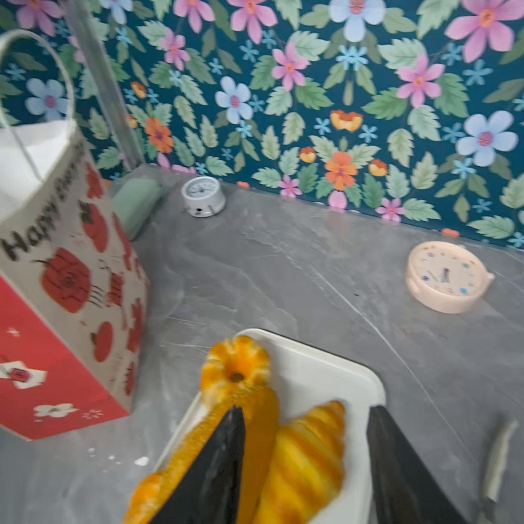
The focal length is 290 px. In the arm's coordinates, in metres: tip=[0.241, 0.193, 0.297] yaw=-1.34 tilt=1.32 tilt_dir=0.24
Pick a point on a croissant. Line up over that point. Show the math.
Croissant: at (305, 475)
Where the gripper would land: below the picture
Error right in the picture ≈ -0.004 m
Error up in the picture ≈ 0.042 m
Picture right, in the arm's axes = (cos(yaw), sin(yaw)) = (cos(-1.34), sin(-1.34)) = (0.229, -0.973)
Picture up, in the arm's axes = (-sin(yaw), cos(yaw)) = (0.973, 0.229)
Move = error right * picture right + error up * picture up = -0.004 * (0.229, -0.973) + 0.042 * (0.973, 0.229) = (0.040, 0.014) m
Target = tip + move = (0.241, 0.193) + (0.040, 0.014) = (0.281, 0.207) m
Distance to move = sqrt(0.040^2 + 0.014^2) = 0.042 m
Lined up before moving (within 0.02 m)? 0.042 >= 0.02, so no
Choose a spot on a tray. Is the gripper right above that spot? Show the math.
Tray: at (315, 377)
Where the gripper would land: below the picture
Error right in the picture ≈ 0.009 m
Error up in the picture ≈ 0.156 m
Picture right, in the arm's axes = (cos(yaw), sin(yaw)) = (cos(-1.34), sin(-1.34)) = (0.229, -0.973)
Picture up, in the arm's axes = (-sin(yaw), cos(yaw)) = (0.973, 0.229)
Move = error right * picture right + error up * picture up = 0.009 * (0.229, -0.973) + 0.156 * (0.973, 0.229) = (0.154, 0.027) m
Target = tip + move = (0.241, 0.193) + (0.154, 0.027) = (0.395, 0.220) m
Distance to move = sqrt(0.154^2 + 0.027^2) = 0.156 m
Lined up (within 0.02 m)? 0.156 >= 0.02, so no
